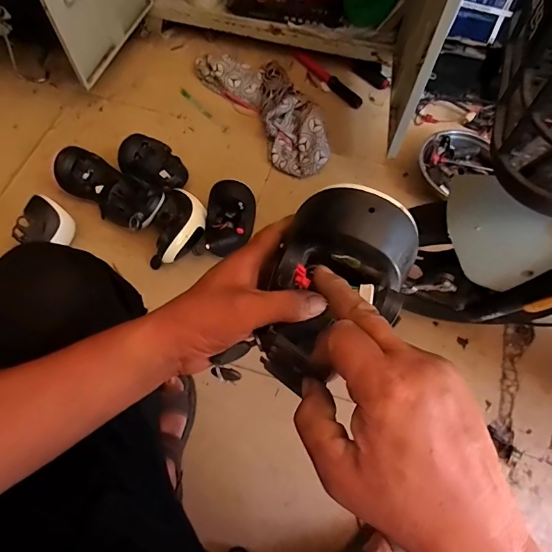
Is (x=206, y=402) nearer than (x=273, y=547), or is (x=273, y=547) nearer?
(x=273, y=547)

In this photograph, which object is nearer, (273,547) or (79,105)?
(273,547)

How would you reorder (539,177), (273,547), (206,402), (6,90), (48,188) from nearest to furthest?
(539,177) < (273,547) < (206,402) < (48,188) < (6,90)

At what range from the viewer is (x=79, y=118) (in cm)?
112.0

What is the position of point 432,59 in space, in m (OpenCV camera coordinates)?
(0.276, -0.381, 0.726)

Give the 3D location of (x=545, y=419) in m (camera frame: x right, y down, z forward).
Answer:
(0.522, 0.277, 0.796)

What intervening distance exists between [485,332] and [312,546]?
0.536m

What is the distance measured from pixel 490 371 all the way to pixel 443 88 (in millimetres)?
766

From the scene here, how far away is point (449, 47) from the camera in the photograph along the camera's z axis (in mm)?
1050

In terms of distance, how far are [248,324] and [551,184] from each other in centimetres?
29.5

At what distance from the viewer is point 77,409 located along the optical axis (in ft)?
0.959

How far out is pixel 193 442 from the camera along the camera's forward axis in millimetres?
769

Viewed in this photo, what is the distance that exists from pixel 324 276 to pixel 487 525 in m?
0.164

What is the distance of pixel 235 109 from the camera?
3.702 feet

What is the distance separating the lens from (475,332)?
0.865m

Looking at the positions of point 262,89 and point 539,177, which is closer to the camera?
point 539,177

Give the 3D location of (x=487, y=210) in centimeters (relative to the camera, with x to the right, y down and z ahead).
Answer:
(27.2, -8.4, 52.9)

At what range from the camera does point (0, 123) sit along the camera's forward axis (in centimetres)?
113.3

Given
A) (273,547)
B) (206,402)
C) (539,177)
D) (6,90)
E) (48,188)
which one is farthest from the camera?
(6,90)

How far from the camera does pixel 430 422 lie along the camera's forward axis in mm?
207

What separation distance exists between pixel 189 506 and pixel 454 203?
0.652 metres

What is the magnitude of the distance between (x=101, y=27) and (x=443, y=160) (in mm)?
916

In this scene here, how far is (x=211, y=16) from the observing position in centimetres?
117.9
